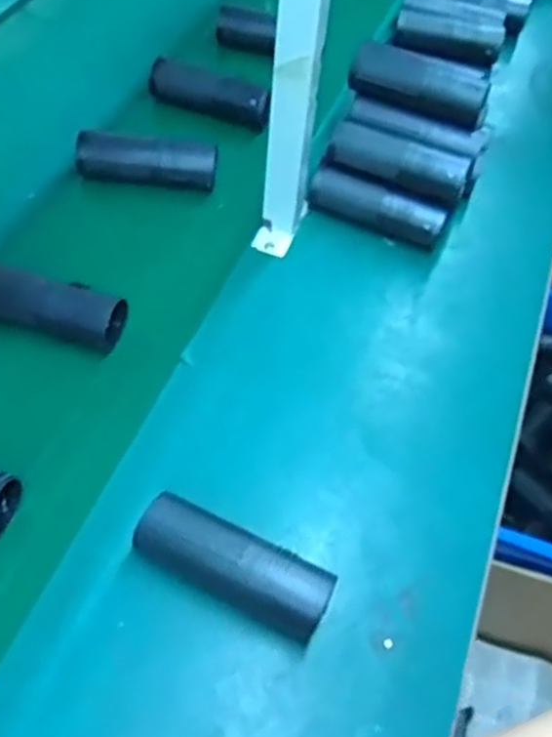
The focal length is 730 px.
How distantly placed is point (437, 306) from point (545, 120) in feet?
1.39

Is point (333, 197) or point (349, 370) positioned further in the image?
point (333, 197)

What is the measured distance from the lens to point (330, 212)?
34.40 inches

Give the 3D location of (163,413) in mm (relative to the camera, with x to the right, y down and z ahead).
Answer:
(-111, 44, 735)

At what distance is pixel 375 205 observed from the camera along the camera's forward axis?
846 mm

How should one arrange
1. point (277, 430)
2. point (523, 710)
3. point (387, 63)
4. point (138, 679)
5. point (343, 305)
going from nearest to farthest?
point (138, 679), point (277, 430), point (343, 305), point (387, 63), point (523, 710)

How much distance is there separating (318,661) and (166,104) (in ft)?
2.41

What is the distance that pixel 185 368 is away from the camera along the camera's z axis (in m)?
0.75

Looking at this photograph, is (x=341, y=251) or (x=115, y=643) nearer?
(x=115, y=643)

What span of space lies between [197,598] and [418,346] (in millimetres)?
351

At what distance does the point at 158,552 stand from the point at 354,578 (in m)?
0.17

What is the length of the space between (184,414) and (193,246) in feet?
0.76

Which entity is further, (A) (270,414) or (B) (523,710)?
(B) (523,710)

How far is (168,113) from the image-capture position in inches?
39.36

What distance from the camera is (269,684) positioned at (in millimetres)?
588

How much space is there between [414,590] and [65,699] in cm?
29.6

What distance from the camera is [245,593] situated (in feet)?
1.94

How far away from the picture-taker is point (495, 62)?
111.7 cm

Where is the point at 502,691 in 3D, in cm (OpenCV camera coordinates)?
(37.6, 53.5, 121.3)

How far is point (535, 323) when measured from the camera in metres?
0.80

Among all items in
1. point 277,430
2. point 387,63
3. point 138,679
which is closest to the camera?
point 138,679

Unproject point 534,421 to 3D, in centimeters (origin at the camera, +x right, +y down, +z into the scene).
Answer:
(43.5, 8.8, 121.1)

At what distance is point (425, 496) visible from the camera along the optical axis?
0.69m
